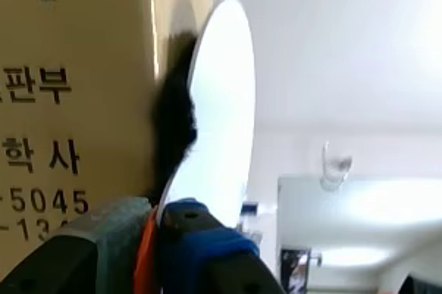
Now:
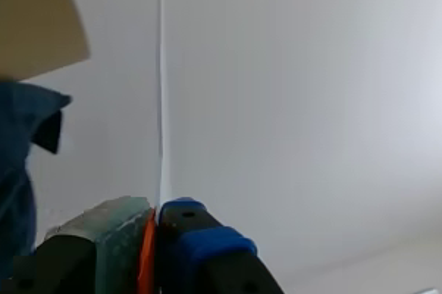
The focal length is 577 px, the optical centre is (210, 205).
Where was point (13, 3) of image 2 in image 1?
out of view
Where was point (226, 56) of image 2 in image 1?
out of view
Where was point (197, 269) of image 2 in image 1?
on the gripper
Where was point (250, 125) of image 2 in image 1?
out of view
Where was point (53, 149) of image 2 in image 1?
out of view
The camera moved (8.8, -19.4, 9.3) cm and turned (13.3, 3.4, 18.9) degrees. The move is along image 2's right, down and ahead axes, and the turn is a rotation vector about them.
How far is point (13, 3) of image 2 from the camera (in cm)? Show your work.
Same point in image 1: out of view, so can't triangulate
Depth ≈ 50.0 cm
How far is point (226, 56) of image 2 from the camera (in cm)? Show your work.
Same point in image 1: out of view, so can't triangulate
Depth ≈ 120.0 cm
